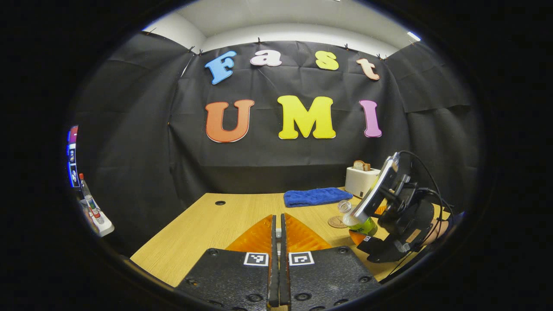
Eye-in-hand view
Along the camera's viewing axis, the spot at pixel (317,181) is 71 centimeters out.
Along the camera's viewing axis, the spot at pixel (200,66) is 72 centimeters out.
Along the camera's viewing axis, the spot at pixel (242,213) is 49 centimeters out.
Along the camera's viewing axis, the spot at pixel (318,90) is 73 centimeters out.
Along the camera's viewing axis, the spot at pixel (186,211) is 45 centimeters out.
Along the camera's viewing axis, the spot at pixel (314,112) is 72 centimeters out.
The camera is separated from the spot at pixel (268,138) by 71 centimeters.
